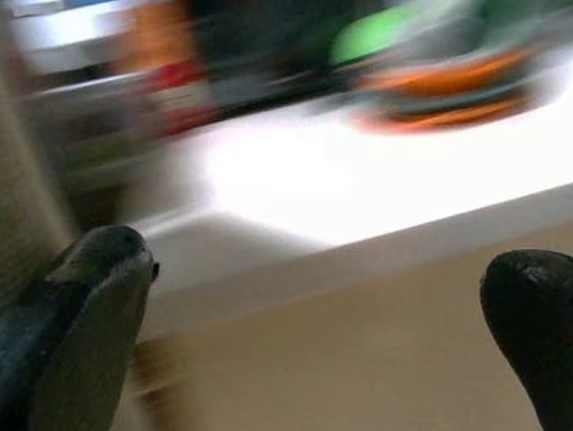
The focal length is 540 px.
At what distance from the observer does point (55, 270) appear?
75 mm

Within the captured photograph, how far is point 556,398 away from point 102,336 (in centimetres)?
6.7

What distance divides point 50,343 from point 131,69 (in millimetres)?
874

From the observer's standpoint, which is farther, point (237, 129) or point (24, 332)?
point (237, 129)

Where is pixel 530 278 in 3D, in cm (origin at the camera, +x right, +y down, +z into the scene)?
(3.9, 1.0, 8.7)

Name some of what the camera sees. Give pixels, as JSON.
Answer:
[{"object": "white counter", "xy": [389, 190]}]

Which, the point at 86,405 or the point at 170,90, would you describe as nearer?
the point at 86,405

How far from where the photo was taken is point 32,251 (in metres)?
0.086

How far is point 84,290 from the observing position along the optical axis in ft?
0.235

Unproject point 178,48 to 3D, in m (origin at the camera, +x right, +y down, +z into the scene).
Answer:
(-0.176, -0.272, 0.868)

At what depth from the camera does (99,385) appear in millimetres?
75

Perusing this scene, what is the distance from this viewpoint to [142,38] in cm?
85.4

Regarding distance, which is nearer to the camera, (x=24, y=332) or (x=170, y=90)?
(x=24, y=332)

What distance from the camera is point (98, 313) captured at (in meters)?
0.073

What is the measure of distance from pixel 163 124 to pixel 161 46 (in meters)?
0.126

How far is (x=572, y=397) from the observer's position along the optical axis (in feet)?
0.249

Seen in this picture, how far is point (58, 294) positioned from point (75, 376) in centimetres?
1.1

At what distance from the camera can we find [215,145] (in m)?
0.748
